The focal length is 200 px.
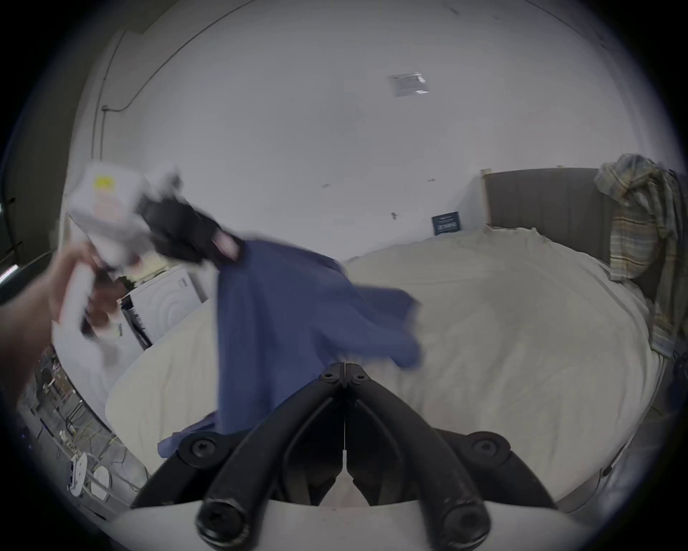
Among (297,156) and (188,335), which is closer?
(188,335)

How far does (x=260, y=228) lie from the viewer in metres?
1.249

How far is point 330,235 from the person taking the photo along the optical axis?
47.79 inches

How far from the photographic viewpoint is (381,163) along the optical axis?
3.375 ft

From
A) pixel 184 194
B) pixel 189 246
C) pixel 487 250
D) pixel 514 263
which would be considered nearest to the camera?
pixel 189 246

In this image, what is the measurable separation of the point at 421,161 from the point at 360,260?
68.0 centimetres

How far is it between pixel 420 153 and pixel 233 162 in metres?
1.183

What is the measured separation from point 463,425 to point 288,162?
1350 mm

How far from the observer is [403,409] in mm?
65

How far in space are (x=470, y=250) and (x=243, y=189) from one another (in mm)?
1337

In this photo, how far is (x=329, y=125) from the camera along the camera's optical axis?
97.6cm

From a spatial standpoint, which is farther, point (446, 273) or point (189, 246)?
point (446, 273)

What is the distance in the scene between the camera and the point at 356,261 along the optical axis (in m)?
1.064

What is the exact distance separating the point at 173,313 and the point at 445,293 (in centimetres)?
160.2

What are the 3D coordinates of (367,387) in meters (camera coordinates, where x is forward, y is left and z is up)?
(0.084, -0.011, -0.051)

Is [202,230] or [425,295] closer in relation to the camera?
[202,230]

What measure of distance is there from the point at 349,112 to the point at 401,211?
66.9 cm

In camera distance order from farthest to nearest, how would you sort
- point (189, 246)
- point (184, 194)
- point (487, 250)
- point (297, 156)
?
point (184, 194) > point (297, 156) > point (487, 250) > point (189, 246)

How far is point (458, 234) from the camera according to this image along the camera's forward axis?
3.109 feet

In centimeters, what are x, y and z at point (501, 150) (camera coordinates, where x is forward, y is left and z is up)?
(85.8, -99.0, 78.5)

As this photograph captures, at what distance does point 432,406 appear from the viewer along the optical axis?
25.7 centimetres

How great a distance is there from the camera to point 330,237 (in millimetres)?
1217

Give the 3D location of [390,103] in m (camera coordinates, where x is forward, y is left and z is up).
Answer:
(0.882, -0.267, 0.996)
